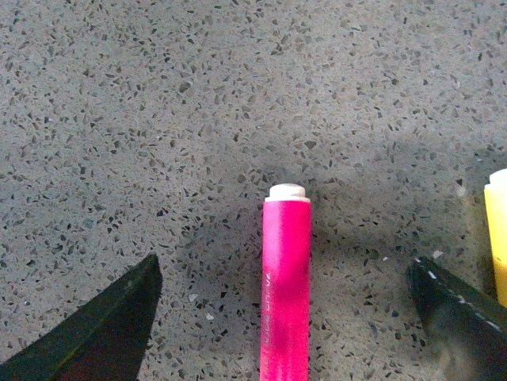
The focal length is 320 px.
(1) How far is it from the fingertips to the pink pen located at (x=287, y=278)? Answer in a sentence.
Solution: The gap from the gripper tips to the pink pen located at (x=287, y=278) is around 8 millimetres.
